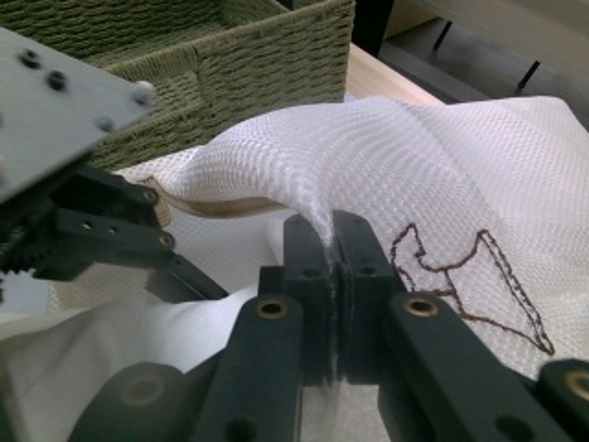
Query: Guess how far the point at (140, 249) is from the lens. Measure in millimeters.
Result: 156
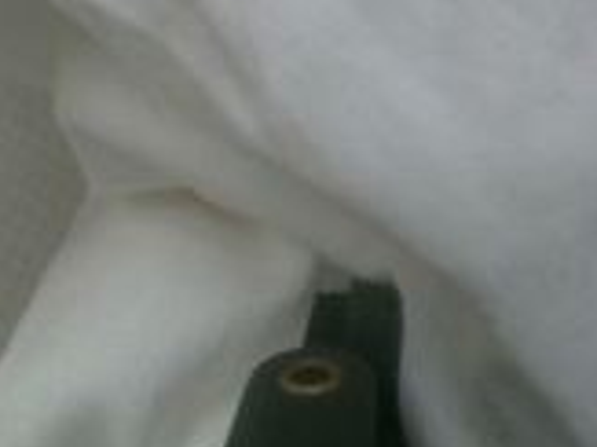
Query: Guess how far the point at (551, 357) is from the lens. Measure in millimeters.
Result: 72
